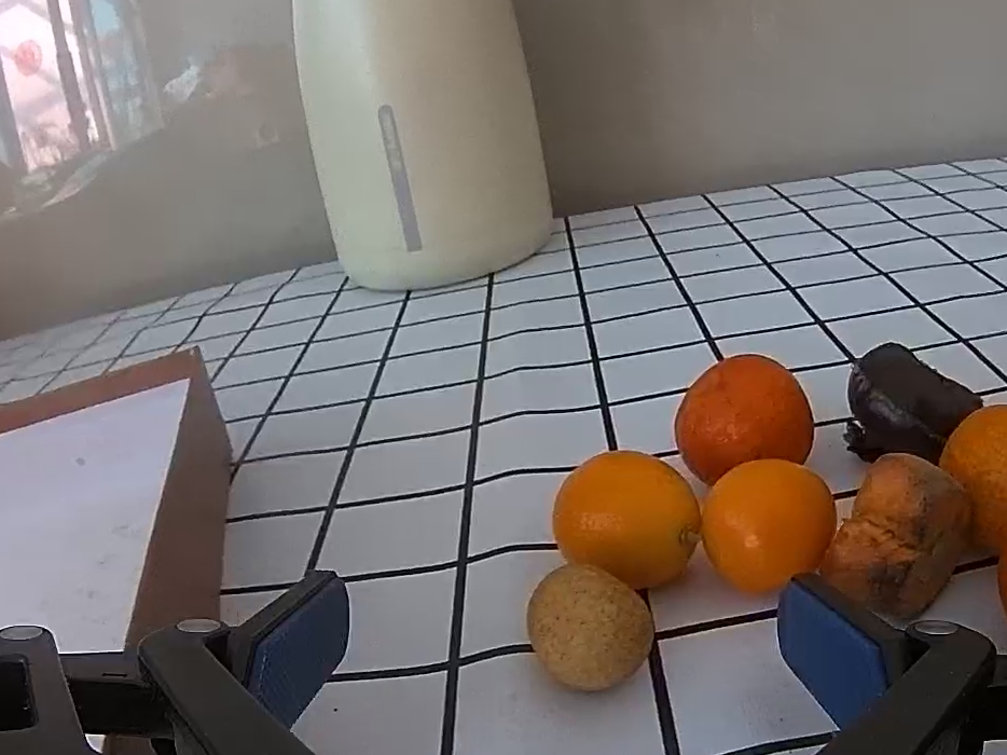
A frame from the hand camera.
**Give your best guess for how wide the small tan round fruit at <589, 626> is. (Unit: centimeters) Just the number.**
2.8

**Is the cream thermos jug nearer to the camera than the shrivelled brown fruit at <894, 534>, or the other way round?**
shrivelled brown fruit

